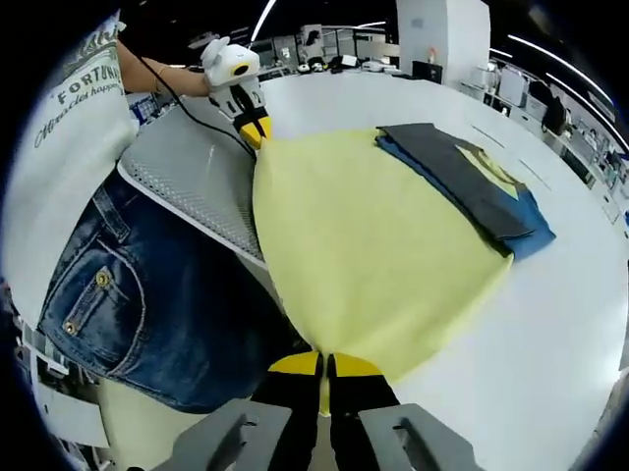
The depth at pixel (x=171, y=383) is 12 centimetres.
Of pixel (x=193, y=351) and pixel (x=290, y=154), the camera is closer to pixel (x=193, y=351).
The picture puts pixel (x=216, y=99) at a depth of 21 centimetres.
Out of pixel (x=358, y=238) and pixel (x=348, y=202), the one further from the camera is pixel (x=348, y=202).
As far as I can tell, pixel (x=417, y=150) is 27 centimetres from the camera.
